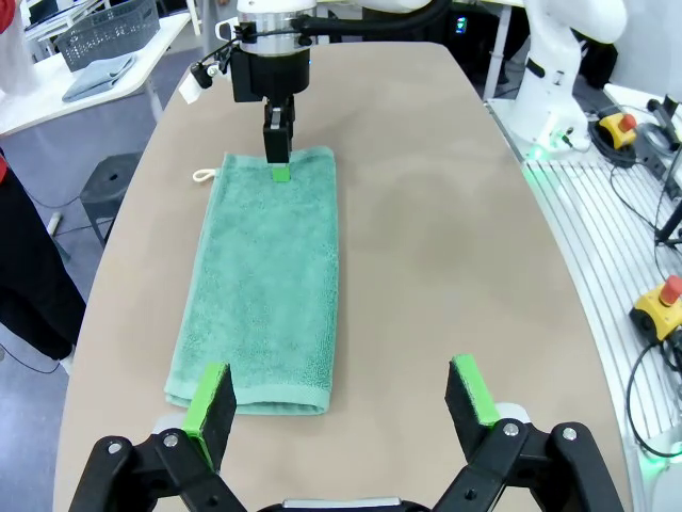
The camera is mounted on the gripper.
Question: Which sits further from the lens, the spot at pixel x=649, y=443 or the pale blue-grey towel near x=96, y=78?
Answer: pale blue-grey towel near x=96, y=78

